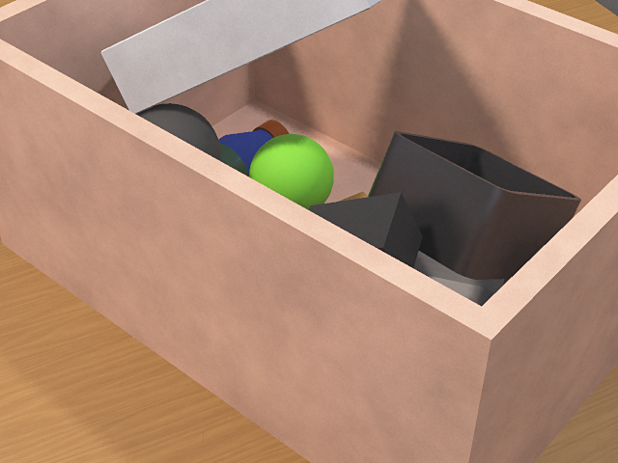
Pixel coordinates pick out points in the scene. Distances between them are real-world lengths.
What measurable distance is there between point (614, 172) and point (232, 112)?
32.3 cm

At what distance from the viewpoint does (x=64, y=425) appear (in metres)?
0.608

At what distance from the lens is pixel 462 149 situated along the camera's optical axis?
2.122 ft

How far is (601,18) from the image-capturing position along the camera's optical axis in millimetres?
973

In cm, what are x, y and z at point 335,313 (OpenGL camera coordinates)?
(1.3, -4.0, -49.8)

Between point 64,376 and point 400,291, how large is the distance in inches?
10.61

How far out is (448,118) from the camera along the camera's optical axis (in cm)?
72.6

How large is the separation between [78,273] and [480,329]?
1.051 feet

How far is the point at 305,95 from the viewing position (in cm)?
81.5

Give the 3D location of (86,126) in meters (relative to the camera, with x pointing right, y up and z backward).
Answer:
(-0.121, 0.057, -0.565)

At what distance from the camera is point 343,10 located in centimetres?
60.3

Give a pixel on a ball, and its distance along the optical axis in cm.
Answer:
(294,169), 66.7 cm

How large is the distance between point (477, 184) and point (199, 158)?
147 mm

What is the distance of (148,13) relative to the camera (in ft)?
2.356

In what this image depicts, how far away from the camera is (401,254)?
1.775 feet

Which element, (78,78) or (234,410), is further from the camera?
(78,78)

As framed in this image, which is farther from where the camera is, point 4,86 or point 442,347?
point 4,86

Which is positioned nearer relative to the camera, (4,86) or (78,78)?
(4,86)
